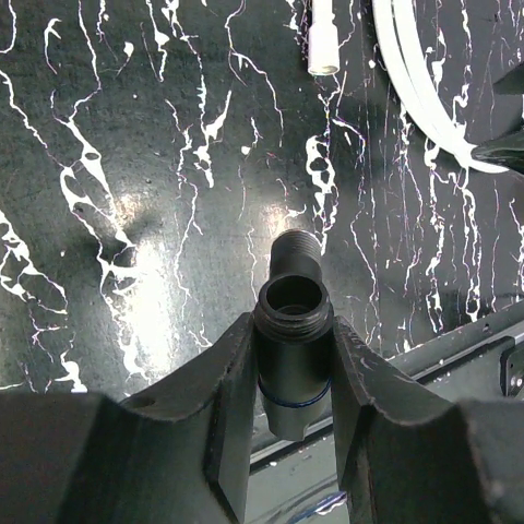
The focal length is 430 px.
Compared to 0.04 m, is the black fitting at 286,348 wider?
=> No
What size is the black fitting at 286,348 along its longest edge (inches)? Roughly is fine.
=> 3 in
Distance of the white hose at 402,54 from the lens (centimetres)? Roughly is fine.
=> 34 cm
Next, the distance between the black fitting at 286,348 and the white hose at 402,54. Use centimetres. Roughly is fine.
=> 30 cm
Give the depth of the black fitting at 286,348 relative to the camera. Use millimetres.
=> 121 mm
